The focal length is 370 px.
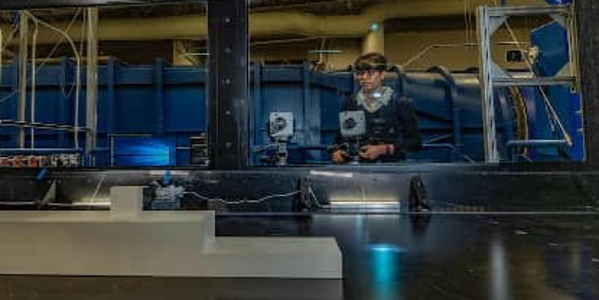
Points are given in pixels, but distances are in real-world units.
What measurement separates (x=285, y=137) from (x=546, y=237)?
0.87 meters

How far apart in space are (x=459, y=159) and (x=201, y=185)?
2368 mm

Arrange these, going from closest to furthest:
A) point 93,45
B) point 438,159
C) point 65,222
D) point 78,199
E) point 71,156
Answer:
point 65,222 < point 78,199 < point 71,156 < point 93,45 < point 438,159

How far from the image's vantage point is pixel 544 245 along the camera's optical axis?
821mm

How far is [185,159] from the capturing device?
2.74m

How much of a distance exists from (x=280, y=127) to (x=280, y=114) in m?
0.06

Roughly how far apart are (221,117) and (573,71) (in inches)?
47.5

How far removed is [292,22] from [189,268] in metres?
2.57

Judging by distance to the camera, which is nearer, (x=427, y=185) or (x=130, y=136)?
(x=427, y=185)

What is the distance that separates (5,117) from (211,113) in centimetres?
223

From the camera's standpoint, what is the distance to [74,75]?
8.37 feet

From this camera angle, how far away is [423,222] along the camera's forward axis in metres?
1.06

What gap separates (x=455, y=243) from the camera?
834 millimetres

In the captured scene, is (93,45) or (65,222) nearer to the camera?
(65,222)

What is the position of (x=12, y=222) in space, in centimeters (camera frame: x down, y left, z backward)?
(12, 47, -56)

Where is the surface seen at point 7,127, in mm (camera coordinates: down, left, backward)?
(-167, 2212, -2565)

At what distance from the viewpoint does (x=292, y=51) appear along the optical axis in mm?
3182

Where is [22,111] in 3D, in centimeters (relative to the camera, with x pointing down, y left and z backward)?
(-21, 156, -190)

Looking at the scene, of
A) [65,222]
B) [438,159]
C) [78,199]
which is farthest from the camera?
[438,159]

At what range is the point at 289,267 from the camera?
1.90 feet

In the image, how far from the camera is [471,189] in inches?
48.8

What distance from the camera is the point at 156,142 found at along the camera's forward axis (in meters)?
2.61
